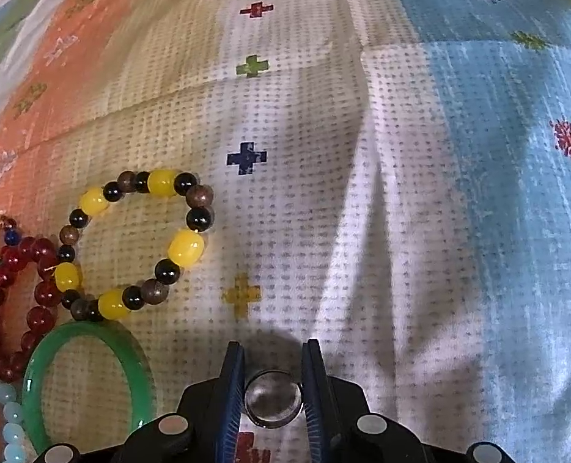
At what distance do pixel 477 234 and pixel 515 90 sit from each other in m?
0.08

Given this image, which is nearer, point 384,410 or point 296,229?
point 384,410

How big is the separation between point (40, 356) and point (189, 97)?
145mm

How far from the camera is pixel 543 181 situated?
0.12m

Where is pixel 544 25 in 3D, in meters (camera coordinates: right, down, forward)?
(0.146, -0.121, 0.151)

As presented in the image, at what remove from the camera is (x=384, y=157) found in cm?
13.8

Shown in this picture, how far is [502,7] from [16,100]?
1.178 feet

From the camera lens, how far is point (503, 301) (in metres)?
0.11

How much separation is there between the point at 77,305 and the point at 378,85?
0.533ft

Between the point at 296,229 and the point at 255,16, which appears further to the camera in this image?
the point at 255,16

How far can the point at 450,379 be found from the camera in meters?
0.11

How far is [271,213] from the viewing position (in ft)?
0.46

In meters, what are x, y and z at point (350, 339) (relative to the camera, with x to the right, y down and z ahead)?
(0.021, 0.035, 0.117)

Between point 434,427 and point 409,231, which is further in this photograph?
point 409,231

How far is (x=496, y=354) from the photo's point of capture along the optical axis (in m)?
0.10

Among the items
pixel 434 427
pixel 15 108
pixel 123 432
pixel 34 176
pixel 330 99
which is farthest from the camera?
pixel 15 108

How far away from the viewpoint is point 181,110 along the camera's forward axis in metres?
0.17

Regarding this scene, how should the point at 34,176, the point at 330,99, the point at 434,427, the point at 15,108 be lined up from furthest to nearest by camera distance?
the point at 15,108 → the point at 34,176 → the point at 330,99 → the point at 434,427

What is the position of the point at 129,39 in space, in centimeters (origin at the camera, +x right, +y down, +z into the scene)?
(-10.7, -13.7, 22.3)

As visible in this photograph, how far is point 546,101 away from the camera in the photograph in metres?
0.13

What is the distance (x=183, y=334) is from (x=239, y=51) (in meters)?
0.14

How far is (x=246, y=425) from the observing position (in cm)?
11.4

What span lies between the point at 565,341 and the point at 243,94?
16.9 cm
